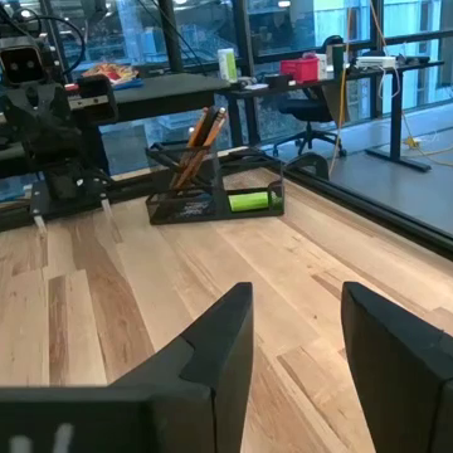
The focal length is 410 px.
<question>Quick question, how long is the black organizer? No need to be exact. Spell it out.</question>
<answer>twenty-three centimetres</answer>
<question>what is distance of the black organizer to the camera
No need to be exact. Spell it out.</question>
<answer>sixty-two centimetres</answer>
